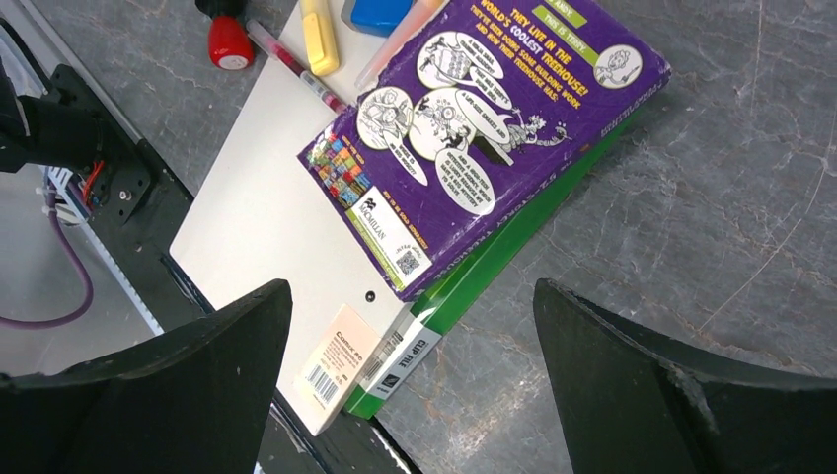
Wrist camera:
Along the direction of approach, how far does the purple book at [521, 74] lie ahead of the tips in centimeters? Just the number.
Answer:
14.7
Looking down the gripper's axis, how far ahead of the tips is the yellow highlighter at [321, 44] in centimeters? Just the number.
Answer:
23.9
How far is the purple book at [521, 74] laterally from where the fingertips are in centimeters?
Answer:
right 6.2
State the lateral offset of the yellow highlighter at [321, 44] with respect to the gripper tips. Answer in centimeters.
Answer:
left 7.1
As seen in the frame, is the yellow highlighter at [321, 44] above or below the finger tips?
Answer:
above
